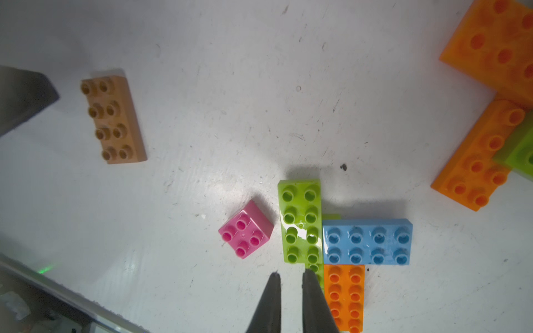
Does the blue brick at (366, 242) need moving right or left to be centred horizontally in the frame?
left
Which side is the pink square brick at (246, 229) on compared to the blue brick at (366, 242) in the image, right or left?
left
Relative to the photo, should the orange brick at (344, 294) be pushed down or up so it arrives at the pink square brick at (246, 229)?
up
